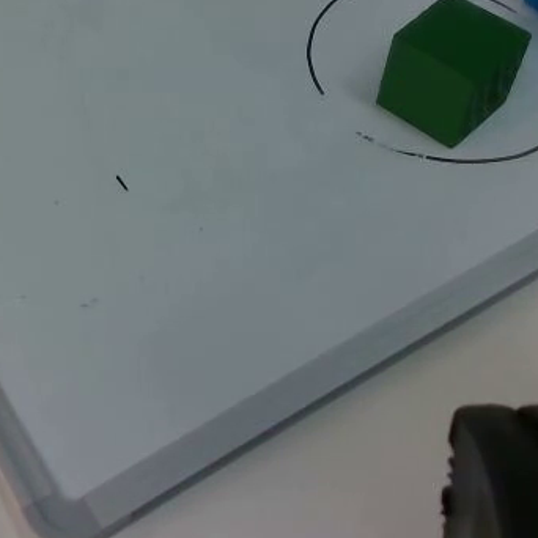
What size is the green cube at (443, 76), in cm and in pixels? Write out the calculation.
Real size: about 6.8 cm
Endpoints: (415, 127), (482, 9)
Size in pixels = sqrt((482 - 415)^2 + (127 - 9)^2) = 136 px
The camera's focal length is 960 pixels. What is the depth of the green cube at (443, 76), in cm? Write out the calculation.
Depth = focal length * real size / size in pixels = 960 * 6.8 / 136 = 48.0 cm
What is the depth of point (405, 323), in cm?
44.5
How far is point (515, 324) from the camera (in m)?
0.444
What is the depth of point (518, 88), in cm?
53.7
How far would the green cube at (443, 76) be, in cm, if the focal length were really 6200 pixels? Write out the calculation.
Depth = focal length * real size / size in pixels = 6200 * 6.8 / 136 = 310.0 cm
